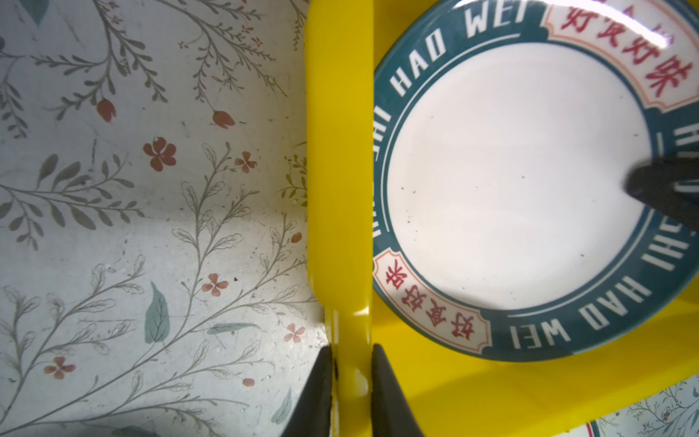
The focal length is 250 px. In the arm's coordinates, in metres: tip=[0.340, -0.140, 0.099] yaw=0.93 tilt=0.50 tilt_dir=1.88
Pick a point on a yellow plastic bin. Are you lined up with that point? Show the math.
Yellow plastic bin: pixel (467, 395)
Going straight down, the gripper lands at: (347, 360)
Error right in the picture ≈ 0.069 m
Error up in the picture ≈ -0.037 m
Picture right, in the arm's axes = (cos(yaw), sin(yaw)) = (cos(0.93), sin(0.93)) = (0.598, 0.802)
Picture up, in the arm's axes = (-sin(yaw), cos(yaw)) = (-0.802, 0.598)
Move = error right × picture right + error up × picture up = 0.069 × (0.598, 0.802) + (-0.037) × (-0.802, 0.598) = (0.071, 0.033) m
New position = tip + move = (0.340, -0.140) + (0.071, 0.033) = (0.411, -0.107) m
Distance to move = √(0.071² + 0.033²) = 0.078 m
Lined up (within 0.02 m)? 0.078 ≥ 0.02, so no
